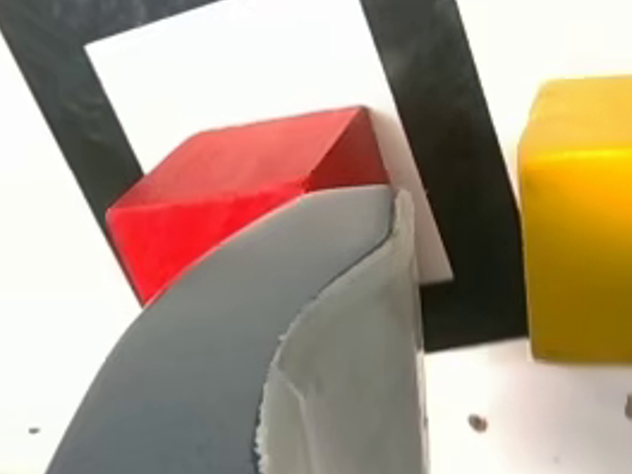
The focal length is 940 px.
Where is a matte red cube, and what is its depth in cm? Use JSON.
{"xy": [223, 178], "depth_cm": 16.9}
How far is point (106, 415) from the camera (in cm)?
8.5
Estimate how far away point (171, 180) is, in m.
0.175
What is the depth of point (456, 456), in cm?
22.9
